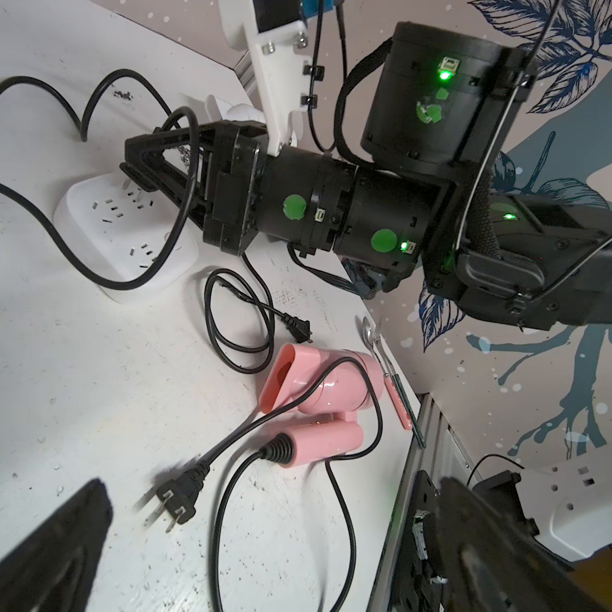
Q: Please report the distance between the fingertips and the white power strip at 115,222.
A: Right now, the white power strip at 115,222 is 238 millimeters from the gripper tips.
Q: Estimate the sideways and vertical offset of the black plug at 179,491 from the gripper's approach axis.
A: In the tool frame, pointing the fingers straight at the black plug at 179,491 calls for a shift of 61 millimeters left and 122 millimeters down.
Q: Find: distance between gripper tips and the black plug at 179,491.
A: The separation between the fingertips and the black plug at 179,491 measures 163 millimeters.
